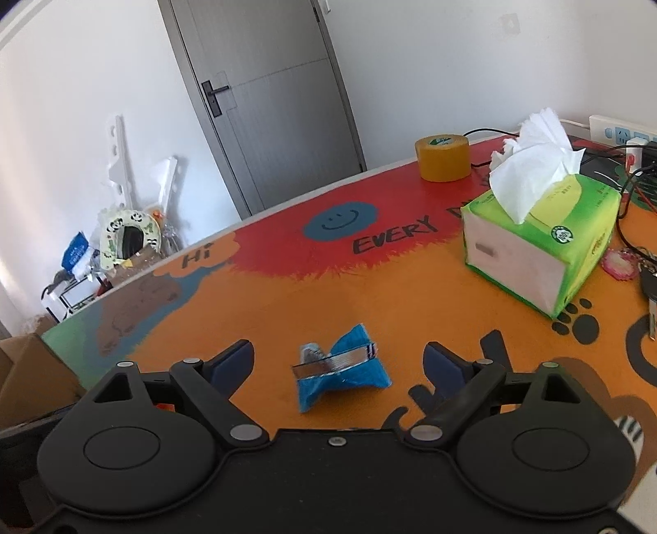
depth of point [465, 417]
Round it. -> 6 centimetres.
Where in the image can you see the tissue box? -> [538, 246]
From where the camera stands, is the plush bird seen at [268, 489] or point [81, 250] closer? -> No plush bird in view.
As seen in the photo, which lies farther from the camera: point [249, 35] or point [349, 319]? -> Point [249, 35].
